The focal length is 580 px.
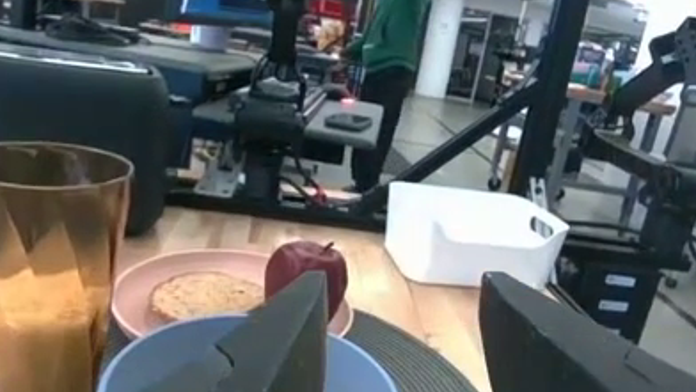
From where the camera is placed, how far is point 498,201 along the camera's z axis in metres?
0.766

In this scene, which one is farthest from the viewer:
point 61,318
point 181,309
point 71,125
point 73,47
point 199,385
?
point 73,47

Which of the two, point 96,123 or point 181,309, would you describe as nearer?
point 181,309

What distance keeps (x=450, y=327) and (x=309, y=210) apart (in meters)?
0.288

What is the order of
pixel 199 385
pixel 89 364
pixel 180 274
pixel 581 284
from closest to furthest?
pixel 199 385, pixel 89 364, pixel 180 274, pixel 581 284

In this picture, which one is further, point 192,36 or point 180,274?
point 192,36

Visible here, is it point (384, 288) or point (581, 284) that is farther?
point (581, 284)

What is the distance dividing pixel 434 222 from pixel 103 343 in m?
0.367

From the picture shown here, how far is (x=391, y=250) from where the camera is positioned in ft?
2.283

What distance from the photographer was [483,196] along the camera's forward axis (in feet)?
2.502

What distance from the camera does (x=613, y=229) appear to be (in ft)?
2.927

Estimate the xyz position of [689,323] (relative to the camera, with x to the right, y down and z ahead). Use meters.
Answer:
(1.641, 0.614, 2.726)

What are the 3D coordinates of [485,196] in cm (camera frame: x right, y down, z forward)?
(18.3, 0.0, 76.3)

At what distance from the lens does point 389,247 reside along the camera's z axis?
70.3cm

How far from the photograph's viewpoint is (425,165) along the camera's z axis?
79.1 centimetres

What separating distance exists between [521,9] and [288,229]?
4207 mm

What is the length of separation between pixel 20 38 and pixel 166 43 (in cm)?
33.6

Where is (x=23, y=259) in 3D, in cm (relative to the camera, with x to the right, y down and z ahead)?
(-16.0, 3.2, 28.4)

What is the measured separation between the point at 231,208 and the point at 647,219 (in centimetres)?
60.8

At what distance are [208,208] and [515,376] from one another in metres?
0.701

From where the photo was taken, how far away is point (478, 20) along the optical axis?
447.8 centimetres

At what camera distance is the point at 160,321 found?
44.1 cm

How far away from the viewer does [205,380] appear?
66 millimetres
